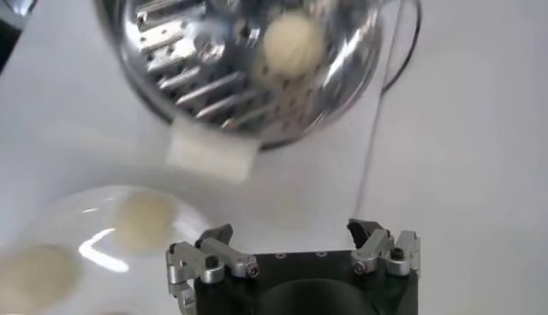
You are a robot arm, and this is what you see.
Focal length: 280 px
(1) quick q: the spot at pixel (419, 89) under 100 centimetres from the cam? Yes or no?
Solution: yes
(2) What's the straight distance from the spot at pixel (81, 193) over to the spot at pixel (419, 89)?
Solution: 66.1 centimetres
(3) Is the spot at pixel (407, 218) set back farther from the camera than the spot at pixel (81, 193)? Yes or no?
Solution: yes
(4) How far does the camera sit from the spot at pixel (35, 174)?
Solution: 39.3 centimetres
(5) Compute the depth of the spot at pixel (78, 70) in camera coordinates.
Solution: 42.0 centimetres
